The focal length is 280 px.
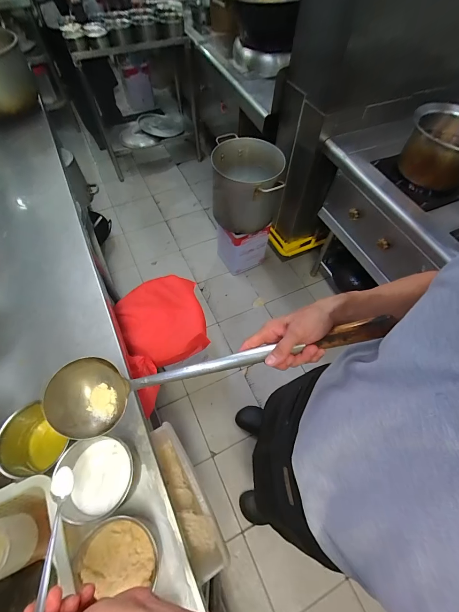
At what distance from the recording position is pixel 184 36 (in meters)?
1.70

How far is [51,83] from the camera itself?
80.75 inches

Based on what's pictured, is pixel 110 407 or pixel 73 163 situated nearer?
pixel 110 407

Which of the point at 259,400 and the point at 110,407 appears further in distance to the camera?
the point at 259,400

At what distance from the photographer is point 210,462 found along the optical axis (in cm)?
128.6

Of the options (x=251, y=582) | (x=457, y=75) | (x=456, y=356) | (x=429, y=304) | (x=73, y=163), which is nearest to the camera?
(x=456, y=356)

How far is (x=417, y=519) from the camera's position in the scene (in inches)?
8.51

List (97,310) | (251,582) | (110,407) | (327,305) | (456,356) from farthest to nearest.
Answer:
1. (251,582)
2. (97,310)
3. (110,407)
4. (327,305)
5. (456,356)

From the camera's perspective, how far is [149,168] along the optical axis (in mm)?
2184

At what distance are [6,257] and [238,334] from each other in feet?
3.53

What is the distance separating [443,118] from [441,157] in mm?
178

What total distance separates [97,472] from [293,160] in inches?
59.86

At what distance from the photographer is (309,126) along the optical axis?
4.268ft

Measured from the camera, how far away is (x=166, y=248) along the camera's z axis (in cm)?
185.4

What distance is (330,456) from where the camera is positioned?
0.34 metres

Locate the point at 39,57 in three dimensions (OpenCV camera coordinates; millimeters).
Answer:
(-1234, -1618, 1819)

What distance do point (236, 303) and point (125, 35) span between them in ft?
5.22

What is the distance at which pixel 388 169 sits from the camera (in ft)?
3.63

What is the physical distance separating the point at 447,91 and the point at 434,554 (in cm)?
179.2

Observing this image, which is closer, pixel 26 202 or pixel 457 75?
pixel 26 202

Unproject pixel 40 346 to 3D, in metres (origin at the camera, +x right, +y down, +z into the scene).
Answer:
(-0.436, 0.093, 0.645)

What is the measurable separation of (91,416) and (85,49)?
2.07 metres

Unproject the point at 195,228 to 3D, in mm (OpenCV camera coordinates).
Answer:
(-245, -552, 1991)
